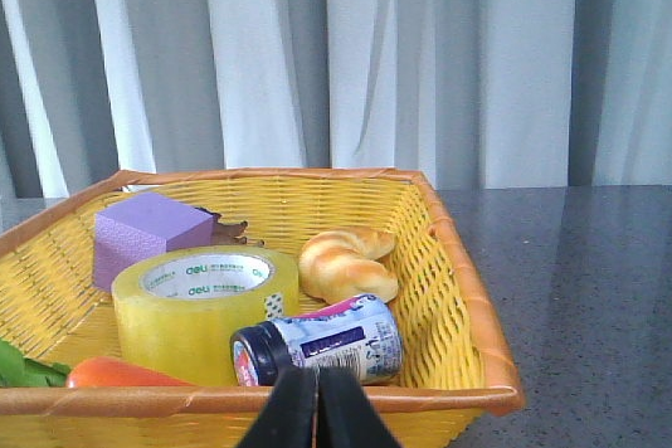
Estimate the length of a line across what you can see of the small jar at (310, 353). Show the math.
True size ≈ 8.9 cm
Edge pixels: (237, 374), (397, 330)
Apparent size = √((397 - 237)² + (374 - 330)²) = 166 px
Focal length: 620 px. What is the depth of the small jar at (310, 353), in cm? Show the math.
Distance = focal length · true size / apparent size = 620 · 8.9 / 166 = 33.2 cm
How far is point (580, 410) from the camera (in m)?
0.330
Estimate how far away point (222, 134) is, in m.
0.759
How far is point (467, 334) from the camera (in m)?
0.280
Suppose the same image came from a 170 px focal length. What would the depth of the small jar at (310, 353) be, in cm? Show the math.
Distance = focal length · true size / apparent size = 170 · 8.9 / 166 = 9.1 cm
